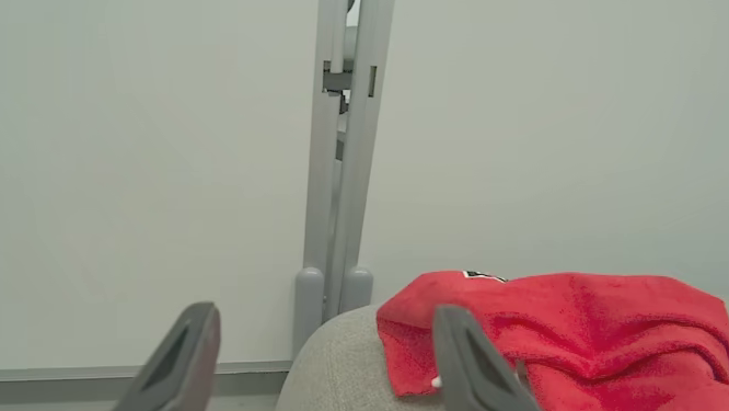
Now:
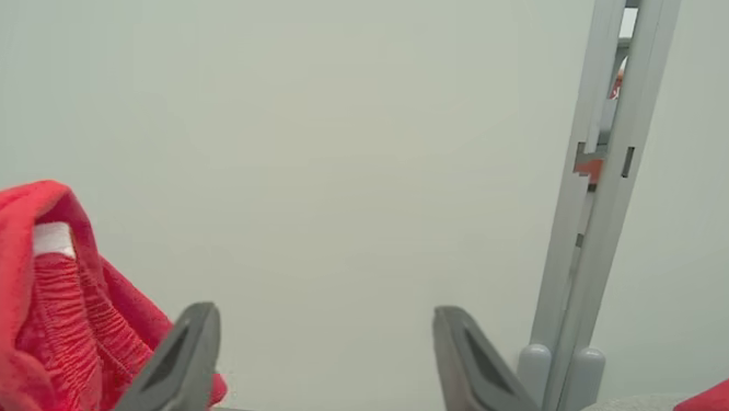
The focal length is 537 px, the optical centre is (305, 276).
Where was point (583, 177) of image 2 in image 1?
[333, 96]
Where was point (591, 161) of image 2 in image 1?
[339, 81]
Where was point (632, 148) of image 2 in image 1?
[374, 67]
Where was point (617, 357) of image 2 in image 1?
[383, 273]
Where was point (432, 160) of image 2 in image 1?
[181, 83]
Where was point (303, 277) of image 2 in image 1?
[59, 219]
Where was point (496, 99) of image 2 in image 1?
[239, 15]
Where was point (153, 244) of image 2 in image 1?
out of view
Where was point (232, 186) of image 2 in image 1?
out of view
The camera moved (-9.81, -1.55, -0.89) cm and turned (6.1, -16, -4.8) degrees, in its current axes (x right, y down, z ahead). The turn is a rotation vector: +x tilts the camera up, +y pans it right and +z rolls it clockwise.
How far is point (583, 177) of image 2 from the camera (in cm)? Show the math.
In image 1: (333, 96)
Lens distortion: small
With the camera's turn undone = (333, 96) rotated by (-6.1, 16, 4.8) degrees = (500, 159)
Shift in x = 500 - 583 = -83 px
Pixels from centre = 500 - 305 = 195 px
Depth = (focal length * move right - pixels from centre * move ahead) / shift = (537 * (-9.81) - 195 * (-0.89)) / (-83) = (-5267.97 - (-173.55)) / (-83) = -5094.42 / (-83) = 61.4 cm
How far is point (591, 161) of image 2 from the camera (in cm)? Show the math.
In image 1: (339, 81)
Lens distortion: small
With the camera's turn undone = (339, 81) rotated by (-6.1, 16, 4.8) degrees = (507, 144)
Shift in x = 507 - 591 = -84 px
Pixels from centre = 507 - 305 = 202 px
Depth = (focal length * move right - pixels from centre * move ahead) / shift = (537 * (-9.81) - 202 * (-0.89)) / (-84) = (-5267.97 - (-179.78)) / (-84) = -5088.19 / (-84) = 60.6 cm
